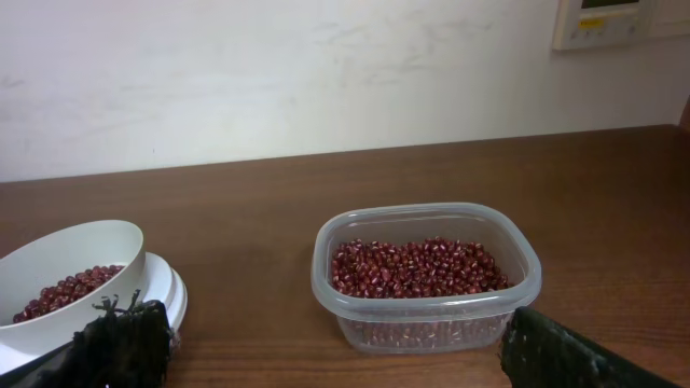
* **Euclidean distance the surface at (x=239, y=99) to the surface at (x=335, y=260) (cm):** 40
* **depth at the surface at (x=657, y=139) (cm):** 56
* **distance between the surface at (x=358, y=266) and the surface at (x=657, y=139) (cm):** 58
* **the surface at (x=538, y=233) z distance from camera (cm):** 38
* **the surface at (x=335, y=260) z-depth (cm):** 29
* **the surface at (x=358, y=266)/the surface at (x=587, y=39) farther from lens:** surface at (x=587, y=39)
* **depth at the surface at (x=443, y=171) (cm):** 53
